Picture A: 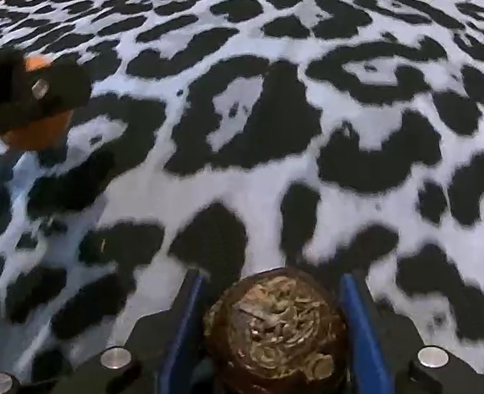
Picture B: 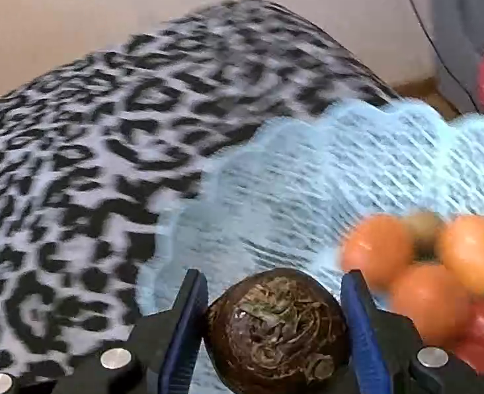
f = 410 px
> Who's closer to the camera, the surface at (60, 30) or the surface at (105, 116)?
the surface at (105, 116)
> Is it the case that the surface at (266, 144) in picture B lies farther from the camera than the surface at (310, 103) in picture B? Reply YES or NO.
NO
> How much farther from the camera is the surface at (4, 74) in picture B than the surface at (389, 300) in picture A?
41.1 inches
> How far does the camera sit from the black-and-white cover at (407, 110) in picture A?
approximately 6.7 inches
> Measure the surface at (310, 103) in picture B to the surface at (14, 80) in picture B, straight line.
approximately 48.7 inches
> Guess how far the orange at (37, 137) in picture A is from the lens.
approximately 5.7 inches
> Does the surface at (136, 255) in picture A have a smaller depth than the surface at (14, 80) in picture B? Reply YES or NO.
YES
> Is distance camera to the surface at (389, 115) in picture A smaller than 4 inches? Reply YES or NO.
NO
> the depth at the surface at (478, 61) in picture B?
approximately 43.4 inches
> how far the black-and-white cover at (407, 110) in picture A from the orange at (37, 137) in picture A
approximately 6.2 inches
